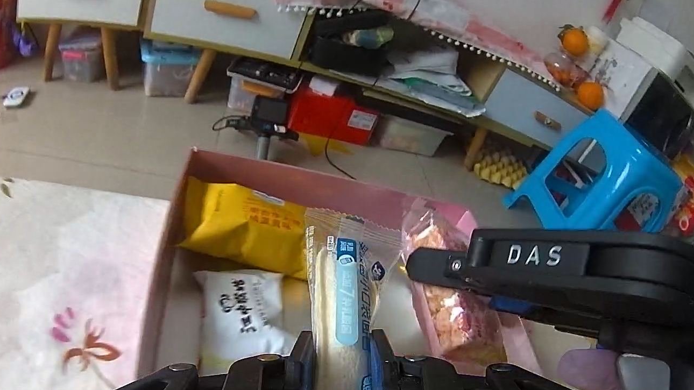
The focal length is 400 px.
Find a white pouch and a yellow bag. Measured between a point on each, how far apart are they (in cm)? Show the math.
White pouch: at (240, 312), depth ≈ 22.5 cm
Yellow bag: at (243, 220), depth ≈ 25.2 cm
Gap in the image plane ≈ 5.4 cm
Depth gap = 25.2 - 22.5 = 2.7 cm
Distance = sqrt(gap in the image plane^2 + depth gap^2) = sqrt(5.4^2 + 2.7^2) = 6.0 cm
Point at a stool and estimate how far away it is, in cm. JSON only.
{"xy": [620, 174], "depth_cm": 84.8}
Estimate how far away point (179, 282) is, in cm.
23.5
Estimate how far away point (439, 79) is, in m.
1.014
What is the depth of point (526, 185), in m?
1.151
